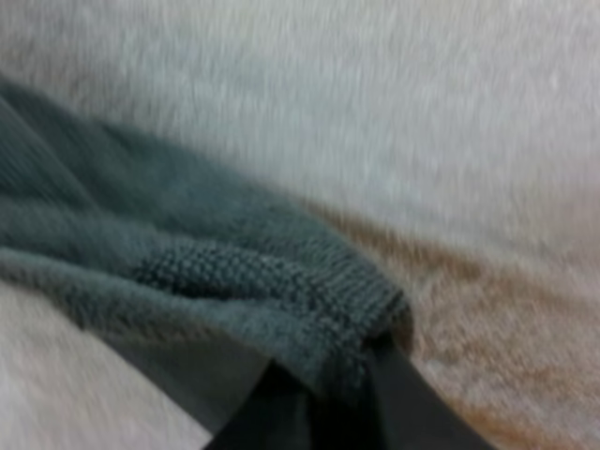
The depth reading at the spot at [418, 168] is 32.3 cm.
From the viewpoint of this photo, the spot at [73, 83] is 35.4 cm away.
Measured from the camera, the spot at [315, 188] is 32.8 cm away.
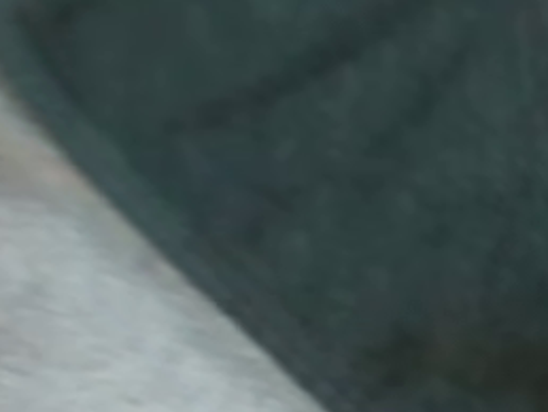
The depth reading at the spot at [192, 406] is 31.2 cm.
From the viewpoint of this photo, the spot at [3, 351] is 33.0 cm away.
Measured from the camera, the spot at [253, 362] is 30.6 cm away.
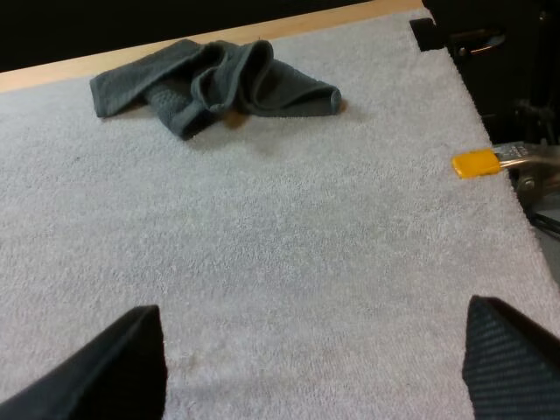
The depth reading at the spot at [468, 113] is 50.1 cm.
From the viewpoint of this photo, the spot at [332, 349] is 36.2 cm away.
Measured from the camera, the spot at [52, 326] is 41.9 cm away.
